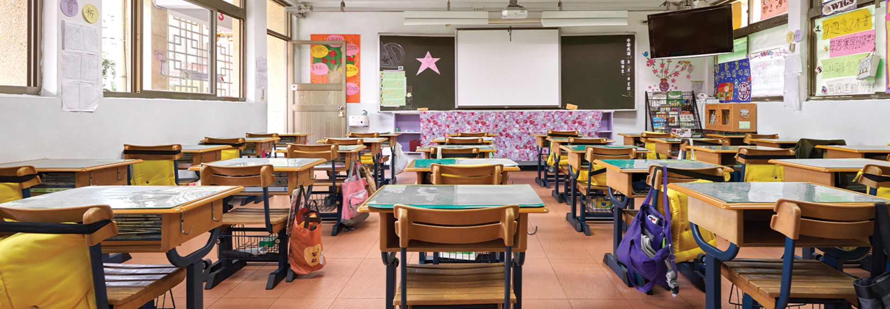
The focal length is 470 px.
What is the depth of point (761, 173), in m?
3.680
